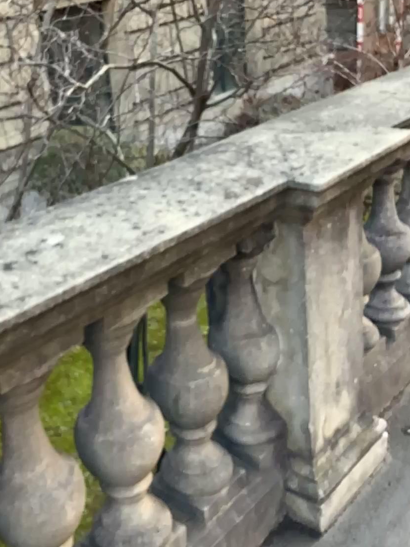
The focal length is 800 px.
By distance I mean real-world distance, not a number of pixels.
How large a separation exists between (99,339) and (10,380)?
27 cm

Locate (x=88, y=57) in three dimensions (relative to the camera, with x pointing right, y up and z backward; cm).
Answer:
(-32, 60, -218)

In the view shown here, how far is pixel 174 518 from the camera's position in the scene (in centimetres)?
200

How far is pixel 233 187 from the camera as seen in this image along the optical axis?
66.7 inches

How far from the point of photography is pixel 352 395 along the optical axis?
2395mm

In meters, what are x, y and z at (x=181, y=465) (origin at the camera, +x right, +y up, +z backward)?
(-0.06, -0.48, -2.01)

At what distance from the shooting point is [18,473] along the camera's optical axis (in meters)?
1.53

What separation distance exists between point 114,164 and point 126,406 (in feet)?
3.10

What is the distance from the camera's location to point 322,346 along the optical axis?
218 centimetres

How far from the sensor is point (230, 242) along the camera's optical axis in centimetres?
180

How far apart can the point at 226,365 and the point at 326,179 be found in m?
0.58

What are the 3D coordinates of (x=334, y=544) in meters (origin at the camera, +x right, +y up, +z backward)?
(0.35, -0.73, -2.21)

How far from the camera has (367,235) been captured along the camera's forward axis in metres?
2.56

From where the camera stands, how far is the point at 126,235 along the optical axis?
147 centimetres

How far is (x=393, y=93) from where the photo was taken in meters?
2.55
